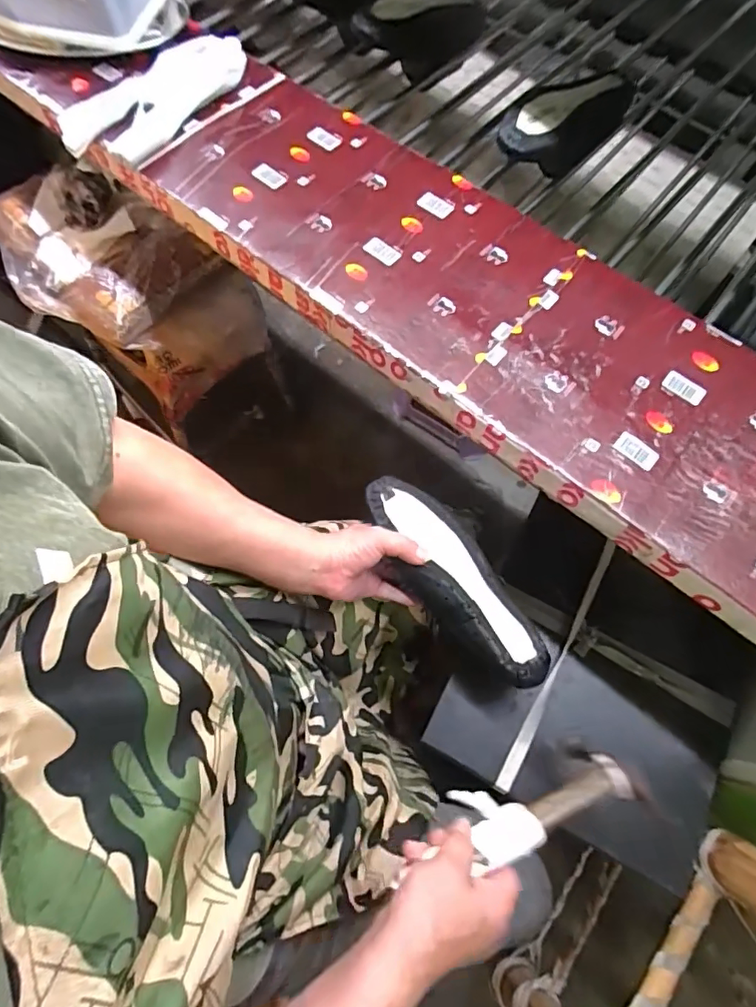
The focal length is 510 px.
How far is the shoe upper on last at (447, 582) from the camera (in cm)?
57.9
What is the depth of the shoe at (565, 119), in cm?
64.6
